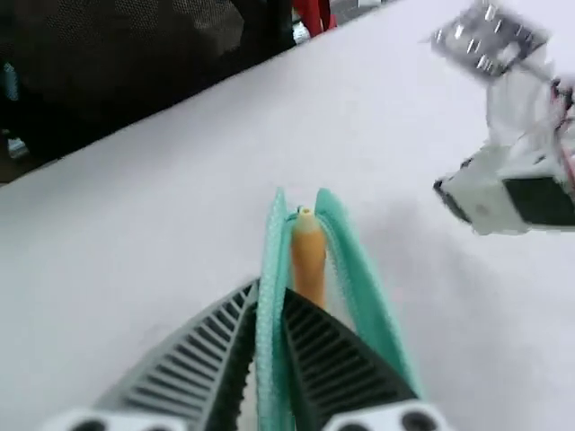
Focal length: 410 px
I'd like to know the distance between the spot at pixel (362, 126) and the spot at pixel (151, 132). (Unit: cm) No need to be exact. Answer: The segment joining the spot at pixel (362, 126) and the spot at pixel (151, 132) has a length of 19 centimeters.
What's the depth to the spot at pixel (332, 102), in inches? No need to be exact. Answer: From the lens, the spot at pixel (332, 102) is about 15 inches away.
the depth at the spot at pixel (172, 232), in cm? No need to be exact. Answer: The range from the camera to the spot at pixel (172, 232) is 33 centimeters.
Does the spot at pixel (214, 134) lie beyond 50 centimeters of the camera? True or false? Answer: False.
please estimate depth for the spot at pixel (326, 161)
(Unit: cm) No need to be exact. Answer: The camera is separated from the spot at pixel (326, 161) by 35 centimeters.
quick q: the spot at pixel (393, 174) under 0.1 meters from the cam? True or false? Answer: False.
